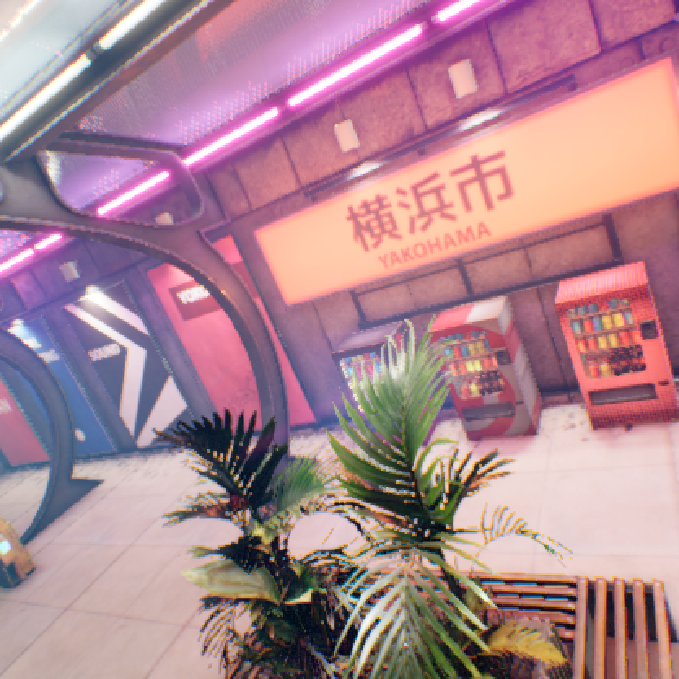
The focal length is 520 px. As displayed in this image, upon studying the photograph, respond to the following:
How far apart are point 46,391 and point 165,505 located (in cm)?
484

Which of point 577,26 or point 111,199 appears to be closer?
point 577,26

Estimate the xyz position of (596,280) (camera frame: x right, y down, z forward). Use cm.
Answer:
(359, -82, 739)

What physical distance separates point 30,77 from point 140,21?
23.6 m

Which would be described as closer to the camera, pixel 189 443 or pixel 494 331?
pixel 189 443

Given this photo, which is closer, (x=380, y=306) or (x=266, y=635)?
(x=266, y=635)

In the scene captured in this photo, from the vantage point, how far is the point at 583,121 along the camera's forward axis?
22.5 feet

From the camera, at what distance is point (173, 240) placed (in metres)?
8.23

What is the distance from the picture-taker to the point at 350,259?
911 centimetres

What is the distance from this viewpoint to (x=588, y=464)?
7.09m

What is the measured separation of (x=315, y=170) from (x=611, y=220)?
4.68m

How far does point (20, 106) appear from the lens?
5.70 m

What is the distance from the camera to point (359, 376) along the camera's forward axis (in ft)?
30.6

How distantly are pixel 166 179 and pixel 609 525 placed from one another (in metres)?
8.49

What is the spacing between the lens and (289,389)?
11.2m

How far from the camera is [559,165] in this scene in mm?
7194

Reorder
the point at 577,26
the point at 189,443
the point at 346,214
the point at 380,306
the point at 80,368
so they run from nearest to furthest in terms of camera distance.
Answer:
the point at 189,443
the point at 577,26
the point at 346,214
the point at 380,306
the point at 80,368

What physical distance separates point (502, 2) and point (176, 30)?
3.80 meters

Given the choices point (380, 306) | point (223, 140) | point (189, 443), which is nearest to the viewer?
point (189, 443)

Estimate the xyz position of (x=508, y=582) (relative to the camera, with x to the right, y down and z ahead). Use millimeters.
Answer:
(1634, 2348, 5106)

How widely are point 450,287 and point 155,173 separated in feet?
18.3

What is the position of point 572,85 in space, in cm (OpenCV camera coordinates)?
(305, -334, 691)

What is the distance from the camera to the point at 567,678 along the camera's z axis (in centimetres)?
421
